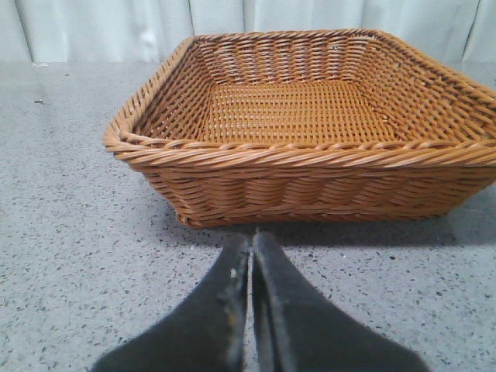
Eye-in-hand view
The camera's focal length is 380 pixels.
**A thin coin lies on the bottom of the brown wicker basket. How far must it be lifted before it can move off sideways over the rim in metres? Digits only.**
0.056

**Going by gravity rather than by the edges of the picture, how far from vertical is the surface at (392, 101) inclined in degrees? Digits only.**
26

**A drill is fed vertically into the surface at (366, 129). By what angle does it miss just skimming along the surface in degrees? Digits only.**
88

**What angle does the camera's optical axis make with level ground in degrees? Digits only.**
31

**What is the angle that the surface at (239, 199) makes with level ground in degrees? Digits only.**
66

